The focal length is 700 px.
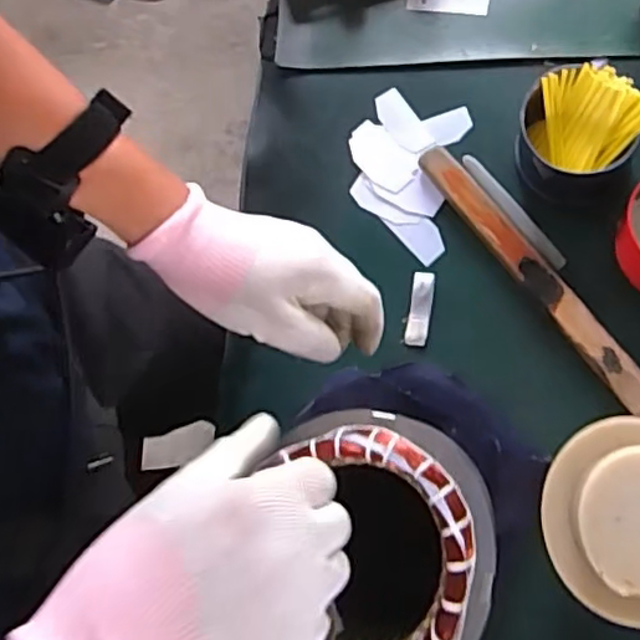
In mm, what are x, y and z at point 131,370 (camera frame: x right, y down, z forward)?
(-152, 36, 655)

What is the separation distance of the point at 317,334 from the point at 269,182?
0.256 metres

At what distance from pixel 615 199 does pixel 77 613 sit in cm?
46.5

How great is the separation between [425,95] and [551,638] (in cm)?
45.8

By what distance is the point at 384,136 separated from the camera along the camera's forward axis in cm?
64.0

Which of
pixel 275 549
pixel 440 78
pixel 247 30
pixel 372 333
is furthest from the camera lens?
pixel 247 30

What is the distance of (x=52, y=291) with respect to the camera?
544mm

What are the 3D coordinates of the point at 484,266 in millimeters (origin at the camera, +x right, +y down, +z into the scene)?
(141, -46, 593)

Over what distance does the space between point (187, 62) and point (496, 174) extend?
1217 millimetres

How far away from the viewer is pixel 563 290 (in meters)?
0.551

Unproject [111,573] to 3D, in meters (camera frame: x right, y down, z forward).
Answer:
(-0.084, 0.104, 0.353)

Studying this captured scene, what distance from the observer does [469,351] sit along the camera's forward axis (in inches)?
22.92

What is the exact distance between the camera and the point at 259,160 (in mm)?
664

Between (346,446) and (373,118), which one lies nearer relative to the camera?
(346,446)

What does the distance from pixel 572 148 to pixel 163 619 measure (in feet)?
1.433

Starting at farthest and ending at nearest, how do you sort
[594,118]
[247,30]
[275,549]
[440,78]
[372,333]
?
[247,30] > [440,78] > [594,118] > [372,333] > [275,549]

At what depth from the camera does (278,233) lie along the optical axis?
0.449m

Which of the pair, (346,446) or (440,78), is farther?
(440,78)

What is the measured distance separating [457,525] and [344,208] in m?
0.325

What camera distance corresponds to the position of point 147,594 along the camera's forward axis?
343mm

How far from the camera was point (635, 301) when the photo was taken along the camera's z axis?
0.552 meters

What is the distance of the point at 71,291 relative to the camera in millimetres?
566

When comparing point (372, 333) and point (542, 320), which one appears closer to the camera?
point (372, 333)
